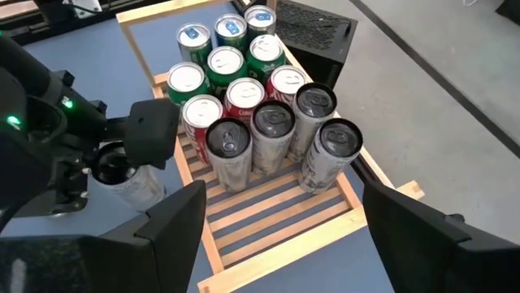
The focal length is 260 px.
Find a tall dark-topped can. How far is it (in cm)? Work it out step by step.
Pixel: (228, 134)
Opposite edges: (209, 159), (251, 150)
Size in pixels = √((251 - 209)² + (159 - 150)²) = 43 px
Physical size ≈ 5.2 cm
Distance from the camera = focal length · physical size / size in pixels = 260 · 5.2 / 43 = 31.4 cm
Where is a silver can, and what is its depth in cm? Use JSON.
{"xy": [314, 102], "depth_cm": 33.8}
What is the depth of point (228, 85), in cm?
38.4
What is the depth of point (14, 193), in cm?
15.6
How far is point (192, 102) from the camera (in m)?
0.368
